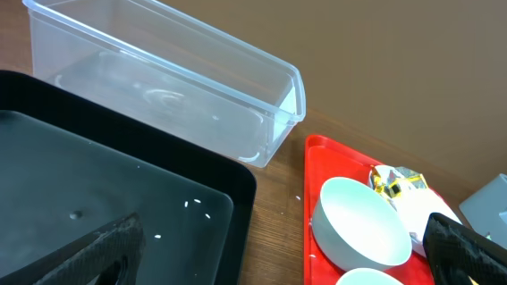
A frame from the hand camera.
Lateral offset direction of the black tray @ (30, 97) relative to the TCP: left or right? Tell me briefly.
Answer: Left, that's it.
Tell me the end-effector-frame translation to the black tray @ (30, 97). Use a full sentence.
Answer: Move the gripper 24.8 cm to the left, 2.6 cm down and 19.0 cm forward.
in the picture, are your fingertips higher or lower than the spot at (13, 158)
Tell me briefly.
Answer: In the picture, the fingertips appear lower than the spot at (13, 158).
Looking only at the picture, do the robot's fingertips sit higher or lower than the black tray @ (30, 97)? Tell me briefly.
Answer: The robot's fingertips are lower in the picture.
